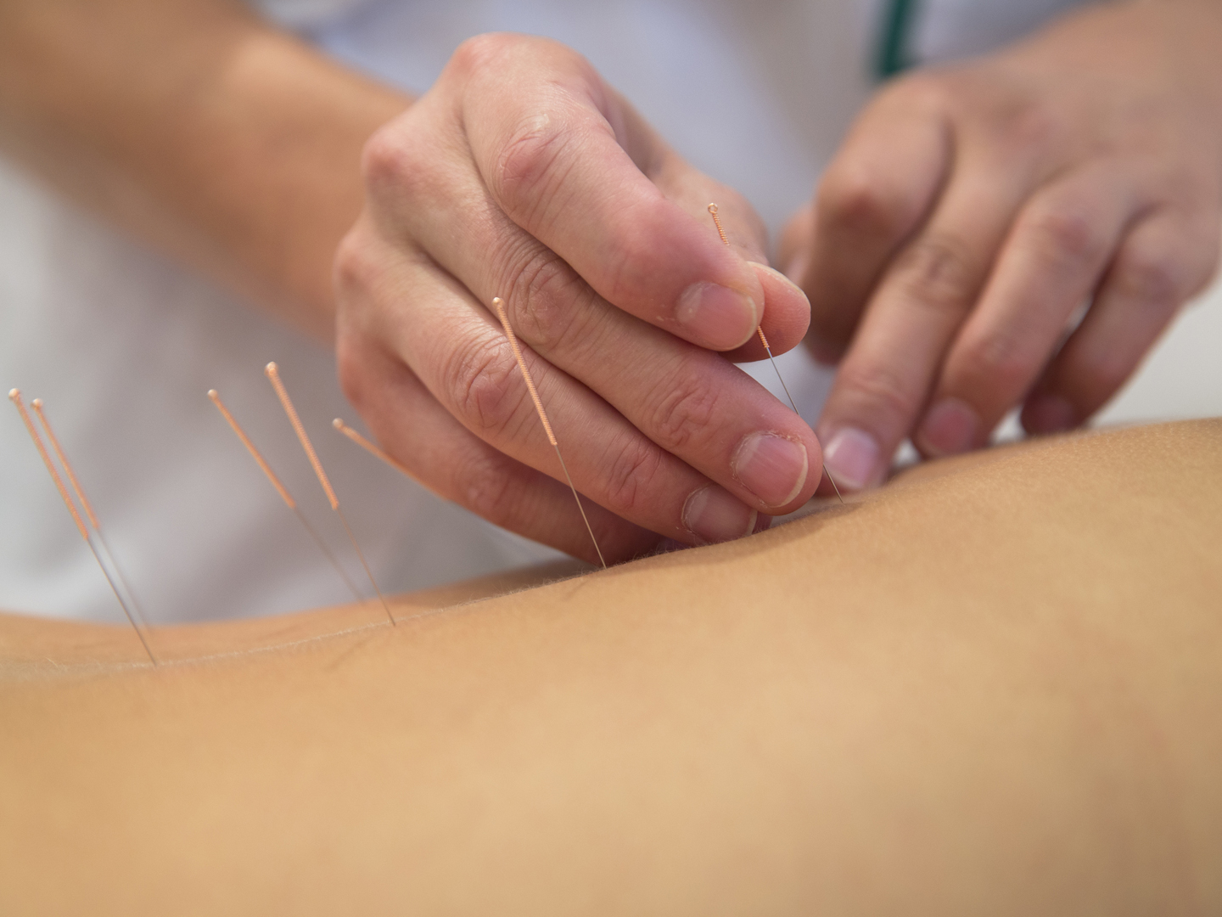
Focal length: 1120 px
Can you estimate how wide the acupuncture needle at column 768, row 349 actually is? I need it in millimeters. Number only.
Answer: 1
